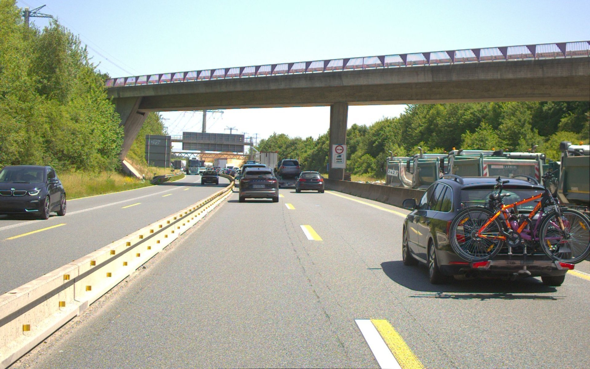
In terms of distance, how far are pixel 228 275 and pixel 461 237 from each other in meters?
3.81

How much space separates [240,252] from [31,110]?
42778 millimetres

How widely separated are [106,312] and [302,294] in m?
2.68

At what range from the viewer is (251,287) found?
13449 mm

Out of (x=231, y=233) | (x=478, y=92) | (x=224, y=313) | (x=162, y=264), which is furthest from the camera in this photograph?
(x=478, y=92)

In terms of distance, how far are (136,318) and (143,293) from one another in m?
2.19

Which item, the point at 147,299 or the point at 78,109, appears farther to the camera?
the point at 78,109

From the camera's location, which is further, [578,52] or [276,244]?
[578,52]

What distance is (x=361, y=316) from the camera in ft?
35.8

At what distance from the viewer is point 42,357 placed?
841 cm

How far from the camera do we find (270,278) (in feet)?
48.2

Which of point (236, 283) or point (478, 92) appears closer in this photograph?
point (236, 283)

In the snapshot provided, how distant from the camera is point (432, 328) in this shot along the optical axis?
33.3 ft

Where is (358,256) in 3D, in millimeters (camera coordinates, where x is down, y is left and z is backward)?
(1307, -1142, -18315)

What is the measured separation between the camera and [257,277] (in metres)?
14.7

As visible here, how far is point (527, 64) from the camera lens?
6900cm

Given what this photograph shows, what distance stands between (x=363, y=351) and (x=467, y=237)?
3415 mm

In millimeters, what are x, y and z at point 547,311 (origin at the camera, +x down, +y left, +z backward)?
(1406, -2752, -11384)

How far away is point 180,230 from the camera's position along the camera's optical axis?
21742mm

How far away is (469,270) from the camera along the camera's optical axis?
12444 millimetres

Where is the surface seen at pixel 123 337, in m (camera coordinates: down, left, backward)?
(1.40, 1.54, -9.52)

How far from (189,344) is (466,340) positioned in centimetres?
246

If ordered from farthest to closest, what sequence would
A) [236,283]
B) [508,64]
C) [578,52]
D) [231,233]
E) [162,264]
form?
[508,64], [578,52], [231,233], [162,264], [236,283]
